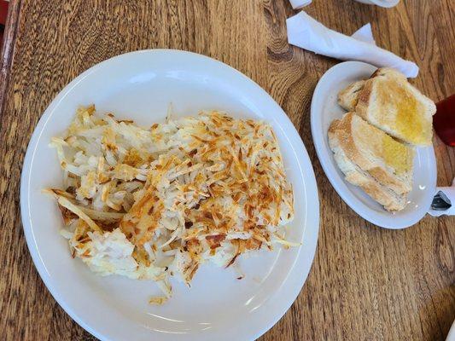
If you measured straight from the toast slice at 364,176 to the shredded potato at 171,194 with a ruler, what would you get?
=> approx. 214mm
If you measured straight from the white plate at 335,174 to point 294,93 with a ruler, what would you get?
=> approx. 90mm
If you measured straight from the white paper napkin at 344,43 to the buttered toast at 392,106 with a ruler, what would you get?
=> approx. 80mm
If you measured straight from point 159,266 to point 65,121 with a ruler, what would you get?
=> approx. 131mm
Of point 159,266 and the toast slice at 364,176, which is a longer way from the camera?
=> the toast slice at 364,176
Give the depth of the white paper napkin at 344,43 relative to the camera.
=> approx. 617mm
